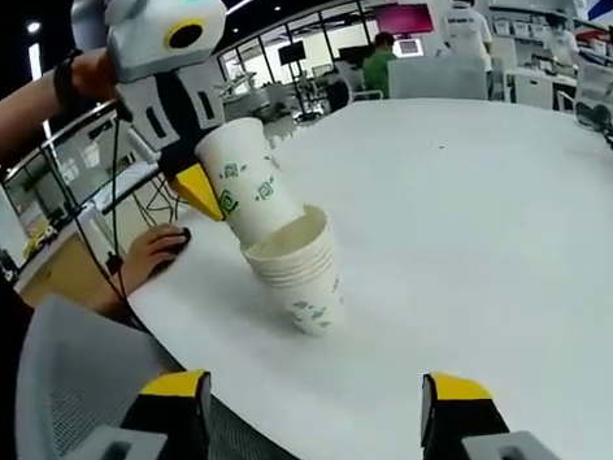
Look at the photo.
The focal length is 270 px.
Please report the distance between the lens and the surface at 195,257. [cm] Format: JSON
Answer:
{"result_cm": 44.5}
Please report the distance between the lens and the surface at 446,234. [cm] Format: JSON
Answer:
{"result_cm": 31.9}
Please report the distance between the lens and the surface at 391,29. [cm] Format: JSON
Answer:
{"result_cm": 212.3}
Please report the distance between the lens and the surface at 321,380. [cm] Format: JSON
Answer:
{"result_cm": 21.5}
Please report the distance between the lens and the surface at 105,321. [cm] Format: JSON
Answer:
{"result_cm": 27.1}
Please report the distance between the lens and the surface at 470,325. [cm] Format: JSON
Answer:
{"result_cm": 20.9}
